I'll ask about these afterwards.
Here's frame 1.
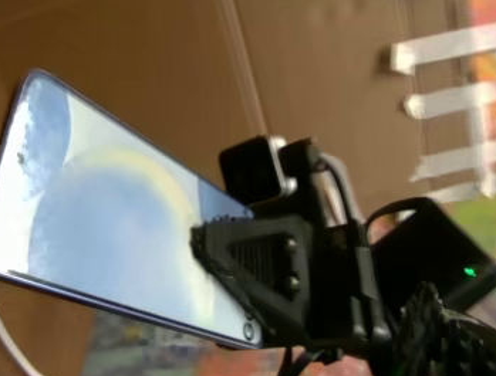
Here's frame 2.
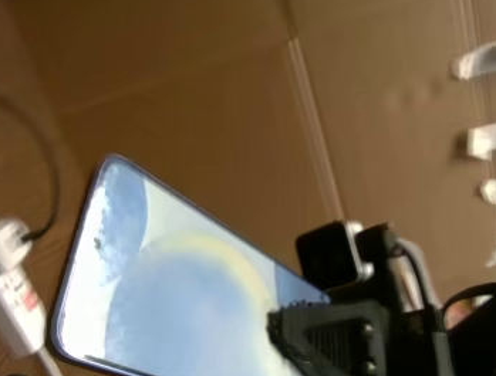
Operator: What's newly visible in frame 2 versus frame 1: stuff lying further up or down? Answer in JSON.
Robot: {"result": "up"}
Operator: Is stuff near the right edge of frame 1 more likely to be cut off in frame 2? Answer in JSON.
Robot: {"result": "yes"}
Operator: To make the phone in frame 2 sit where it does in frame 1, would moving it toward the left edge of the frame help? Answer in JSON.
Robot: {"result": "yes"}
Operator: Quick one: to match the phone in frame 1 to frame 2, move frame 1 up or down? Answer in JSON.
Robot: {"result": "down"}
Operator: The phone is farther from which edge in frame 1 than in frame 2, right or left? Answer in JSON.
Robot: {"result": "right"}
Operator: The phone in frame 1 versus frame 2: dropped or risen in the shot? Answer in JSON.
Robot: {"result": "risen"}
